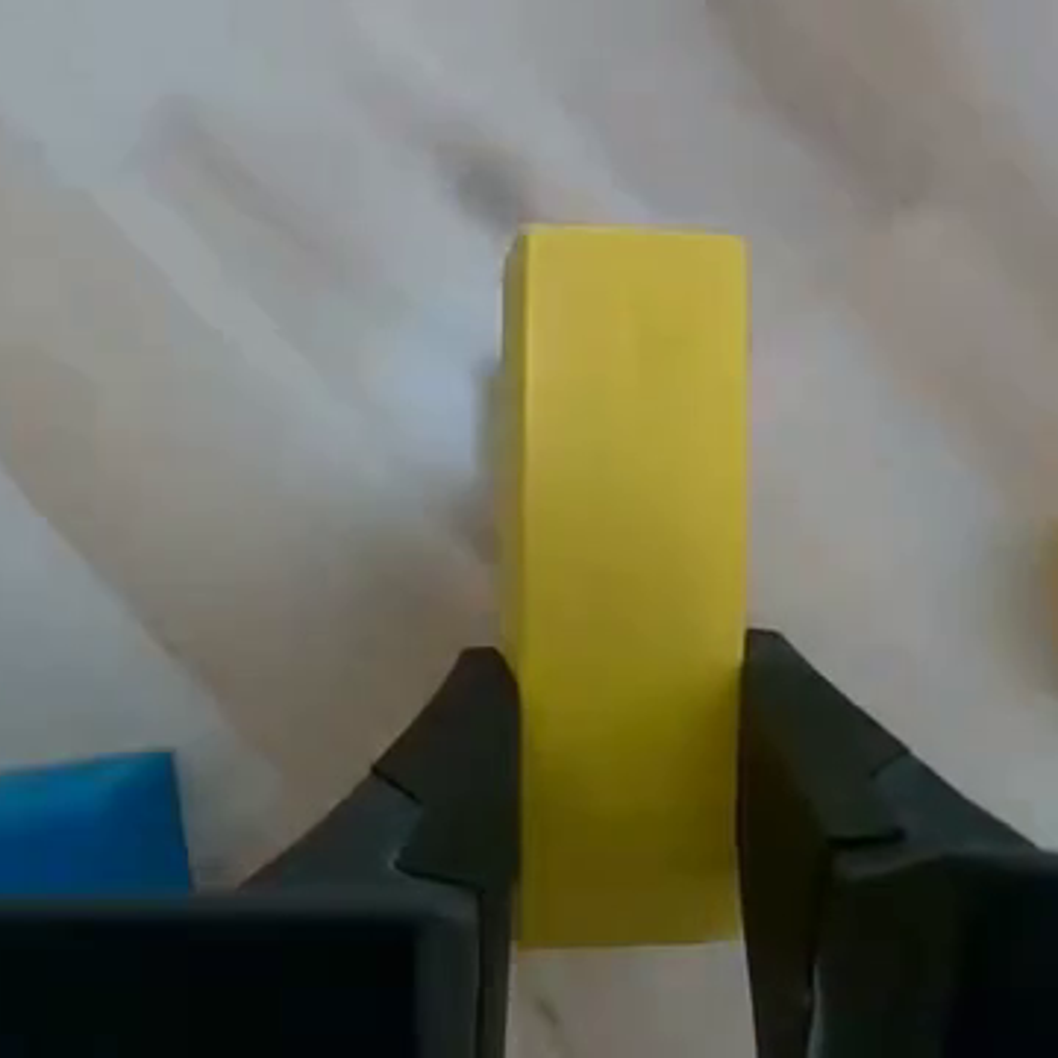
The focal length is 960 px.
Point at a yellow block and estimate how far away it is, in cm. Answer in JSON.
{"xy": [624, 298], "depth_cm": 9.8}
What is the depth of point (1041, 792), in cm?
14.0
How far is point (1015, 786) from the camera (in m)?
0.140
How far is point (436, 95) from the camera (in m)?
0.138
